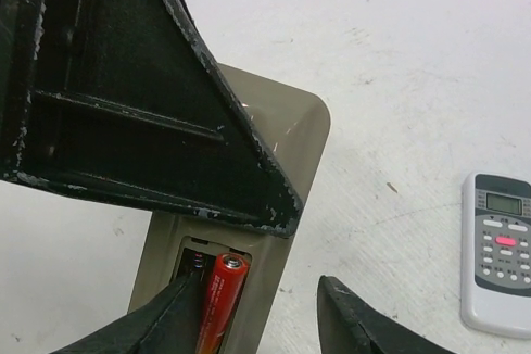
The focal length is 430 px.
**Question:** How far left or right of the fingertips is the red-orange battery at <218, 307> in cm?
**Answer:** left by 1.3 cm

